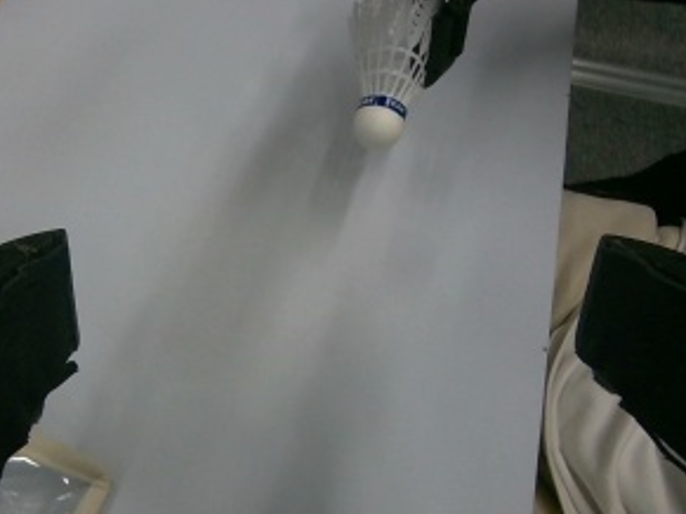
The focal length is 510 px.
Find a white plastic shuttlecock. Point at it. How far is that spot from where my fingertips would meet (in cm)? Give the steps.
Where the fingertips would meet: at (321, 265), depth ≈ 11.4 cm
White plastic shuttlecock: at (394, 12), depth ≈ 26.0 cm
Forward = object depth − fingertip depth = 26.0 − 11.4 = 14.6 cm
Right of the fingertips ≈ 5.0 cm
Down from the fingertips ≈ -11.9 cm
Straight-line distance = √(forward² + right² + down²) = √(14.6² + 5.0² + (-11.9)²) = 19.5 cm
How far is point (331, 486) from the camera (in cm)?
24.0
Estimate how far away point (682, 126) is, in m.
1.148
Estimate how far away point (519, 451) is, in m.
0.244
